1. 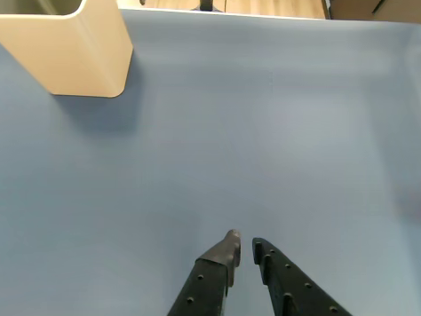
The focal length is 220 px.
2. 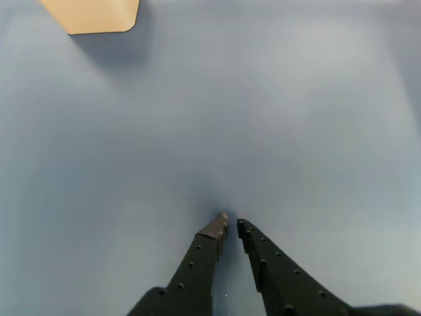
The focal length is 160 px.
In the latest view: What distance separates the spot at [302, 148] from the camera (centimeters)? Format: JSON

{"result_cm": 13.5}

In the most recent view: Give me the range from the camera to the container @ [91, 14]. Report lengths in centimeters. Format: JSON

{"result_cm": 15.8}

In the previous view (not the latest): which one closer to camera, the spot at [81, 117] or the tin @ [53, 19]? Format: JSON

{"result": "tin @ [53, 19]"}

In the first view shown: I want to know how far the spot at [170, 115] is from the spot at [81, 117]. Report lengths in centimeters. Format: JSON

{"result_cm": 10.5}

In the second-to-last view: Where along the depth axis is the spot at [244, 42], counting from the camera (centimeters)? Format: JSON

{"result_cm": 29.8}

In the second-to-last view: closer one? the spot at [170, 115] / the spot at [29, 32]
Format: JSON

{"result": "spot at [29, 32]"}

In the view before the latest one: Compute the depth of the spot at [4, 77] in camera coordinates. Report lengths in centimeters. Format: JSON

{"result_cm": 27.0}

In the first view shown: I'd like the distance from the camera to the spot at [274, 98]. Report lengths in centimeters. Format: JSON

{"result_cm": 27.3}

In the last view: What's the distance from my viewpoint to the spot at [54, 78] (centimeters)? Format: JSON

{"result_cm": 16.5}

